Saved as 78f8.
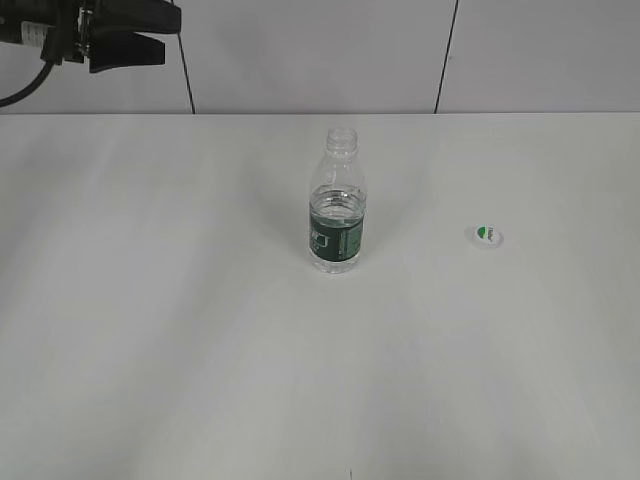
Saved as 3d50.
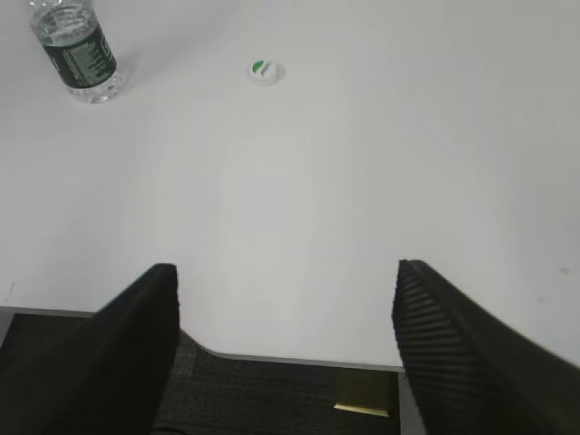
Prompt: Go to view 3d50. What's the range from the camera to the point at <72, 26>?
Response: 40.7 cm

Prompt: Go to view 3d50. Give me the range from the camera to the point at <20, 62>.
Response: 46.0 cm

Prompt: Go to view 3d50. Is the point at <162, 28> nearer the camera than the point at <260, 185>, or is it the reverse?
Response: The point at <260, 185>

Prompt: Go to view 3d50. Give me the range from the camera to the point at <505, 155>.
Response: 38.2 cm

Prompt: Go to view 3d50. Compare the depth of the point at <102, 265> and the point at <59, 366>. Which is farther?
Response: The point at <102, 265>

